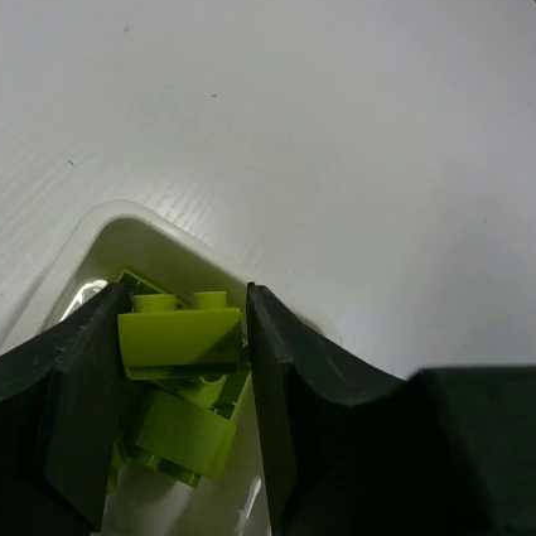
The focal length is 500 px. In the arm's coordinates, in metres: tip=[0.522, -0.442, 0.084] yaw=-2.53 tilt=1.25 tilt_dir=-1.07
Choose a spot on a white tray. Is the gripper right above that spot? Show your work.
White tray: pixel (119, 236)
Where the gripper would land: (186, 295)
Error right in the image ≈ -0.020 m
Error up in the image ≈ 0.020 m
Image right, in the arm's axes = (cos(yaw), sin(yaw)) = (cos(-2.53), sin(-2.53)) = (-0.819, -0.574)
Image up, in the arm's axes = (-sin(yaw), cos(yaw)) = (0.574, -0.819)
Move = error right × image right + error up × image up = -0.020 × (-0.819, -0.574) + 0.020 × (0.574, -0.819) = (0.028, -0.005) m
Target = tip + move = (0.522, -0.442) + (0.028, -0.005) = (0.550, -0.447) m
Length of the move = √(0.028² + (-0.005)²) = 0.028 m
Lined up (within 0.02 m)? 0.028 ≥ 0.02, so no
